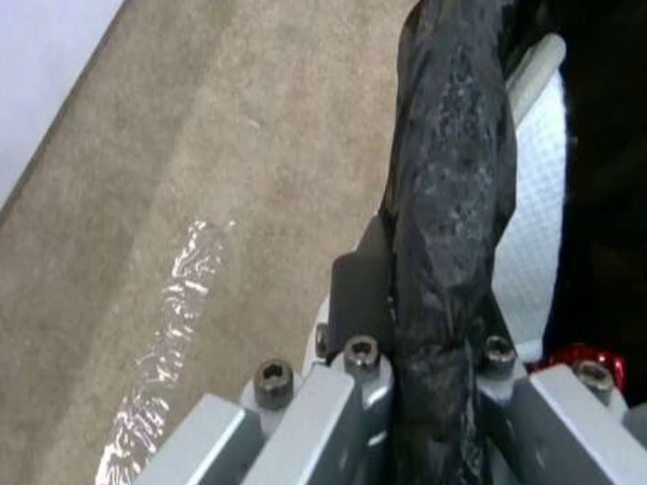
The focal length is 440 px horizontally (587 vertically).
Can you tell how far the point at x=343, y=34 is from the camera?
72.7cm
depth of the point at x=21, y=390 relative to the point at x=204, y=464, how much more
39.4cm
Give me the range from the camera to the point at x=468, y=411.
9.0cm
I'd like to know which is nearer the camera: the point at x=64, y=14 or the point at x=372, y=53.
the point at x=64, y=14
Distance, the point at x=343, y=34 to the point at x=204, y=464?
71.2cm
